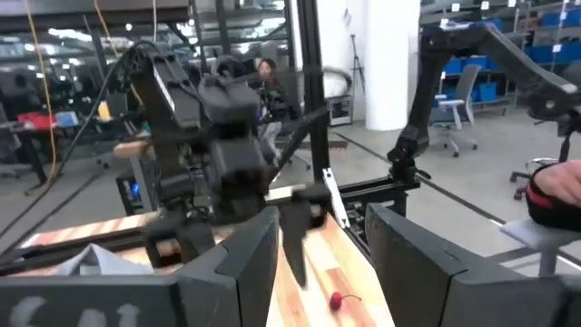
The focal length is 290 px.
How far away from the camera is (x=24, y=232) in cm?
268.0

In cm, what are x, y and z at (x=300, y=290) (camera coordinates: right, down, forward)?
(1.1, 21.1, 49.9)

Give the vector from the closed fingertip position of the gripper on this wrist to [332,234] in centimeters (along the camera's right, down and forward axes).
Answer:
(7.7, 13.3, 54.2)

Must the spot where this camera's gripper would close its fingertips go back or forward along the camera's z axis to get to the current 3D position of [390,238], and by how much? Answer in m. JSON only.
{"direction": "back", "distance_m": 0.027}

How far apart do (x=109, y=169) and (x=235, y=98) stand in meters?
4.768

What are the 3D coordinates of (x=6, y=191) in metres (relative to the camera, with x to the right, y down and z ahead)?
(-3.699, 0.322, 3.750)

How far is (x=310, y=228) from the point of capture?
307mm

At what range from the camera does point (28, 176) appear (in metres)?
4.132

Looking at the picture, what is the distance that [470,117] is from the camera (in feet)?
11.190

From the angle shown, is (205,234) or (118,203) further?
(118,203)

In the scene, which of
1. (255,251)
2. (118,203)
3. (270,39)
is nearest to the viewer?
(255,251)

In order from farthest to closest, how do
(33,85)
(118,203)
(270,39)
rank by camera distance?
(270,39) → (33,85) → (118,203)

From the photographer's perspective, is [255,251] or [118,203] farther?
[118,203]

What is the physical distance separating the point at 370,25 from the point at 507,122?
2679 mm

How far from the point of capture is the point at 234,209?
281 mm

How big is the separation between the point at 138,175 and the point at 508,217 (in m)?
2.632

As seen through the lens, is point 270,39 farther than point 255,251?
Yes

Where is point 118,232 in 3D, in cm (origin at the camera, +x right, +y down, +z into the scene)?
(-44.4, 16.7, 73.9)

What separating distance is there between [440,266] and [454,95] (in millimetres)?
3921

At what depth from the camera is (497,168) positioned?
2992 millimetres

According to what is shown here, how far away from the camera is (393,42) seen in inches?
172.65

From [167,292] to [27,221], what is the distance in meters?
3.931

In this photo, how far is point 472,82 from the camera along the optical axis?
10.810 feet

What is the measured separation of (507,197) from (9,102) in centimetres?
561.8

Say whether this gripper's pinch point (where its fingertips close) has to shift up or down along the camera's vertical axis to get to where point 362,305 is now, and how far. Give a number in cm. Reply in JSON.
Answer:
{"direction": "down", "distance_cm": 19.7}

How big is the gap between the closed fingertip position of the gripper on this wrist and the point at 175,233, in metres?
0.198

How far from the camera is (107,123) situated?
365.7 centimetres
